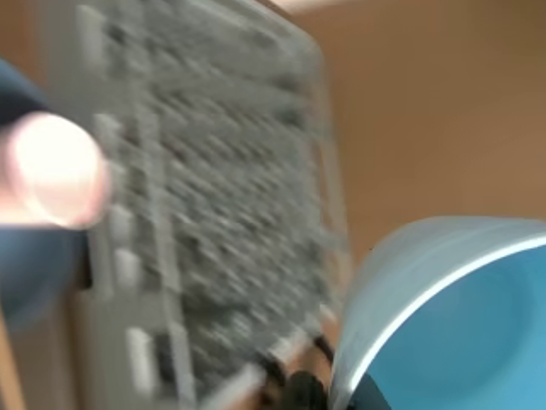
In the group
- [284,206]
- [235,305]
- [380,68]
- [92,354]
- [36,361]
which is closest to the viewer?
[36,361]

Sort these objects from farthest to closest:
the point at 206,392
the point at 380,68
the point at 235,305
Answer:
the point at 380,68 > the point at 235,305 > the point at 206,392

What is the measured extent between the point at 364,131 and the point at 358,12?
0.724 feet

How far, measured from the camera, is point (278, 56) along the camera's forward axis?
0.834 m

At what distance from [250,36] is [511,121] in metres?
0.483

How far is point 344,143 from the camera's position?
3.410 feet

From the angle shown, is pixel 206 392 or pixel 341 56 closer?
pixel 206 392

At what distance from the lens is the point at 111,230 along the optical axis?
495mm

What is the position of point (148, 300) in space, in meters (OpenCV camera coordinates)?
(-0.106, 0.082, 0.487)

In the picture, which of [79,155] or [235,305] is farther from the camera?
[235,305]

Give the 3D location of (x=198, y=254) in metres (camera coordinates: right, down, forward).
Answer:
(-0.086, 0.058, 0.659)

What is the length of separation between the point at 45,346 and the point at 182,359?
11.3 centimetres

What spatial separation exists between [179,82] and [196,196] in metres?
0.131

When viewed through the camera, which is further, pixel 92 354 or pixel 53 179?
pixel 92 354

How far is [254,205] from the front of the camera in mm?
783

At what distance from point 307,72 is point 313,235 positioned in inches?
10.66

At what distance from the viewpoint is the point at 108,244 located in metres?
0.496

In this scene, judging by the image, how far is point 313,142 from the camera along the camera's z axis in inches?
35.90

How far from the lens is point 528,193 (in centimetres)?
92.1

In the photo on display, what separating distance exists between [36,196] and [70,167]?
41 millimetres

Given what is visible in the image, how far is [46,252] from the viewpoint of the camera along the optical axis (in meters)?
0.443

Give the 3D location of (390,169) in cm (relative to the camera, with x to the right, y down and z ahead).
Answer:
(21.8, -6.6, 101.0)

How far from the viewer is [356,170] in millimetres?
1033
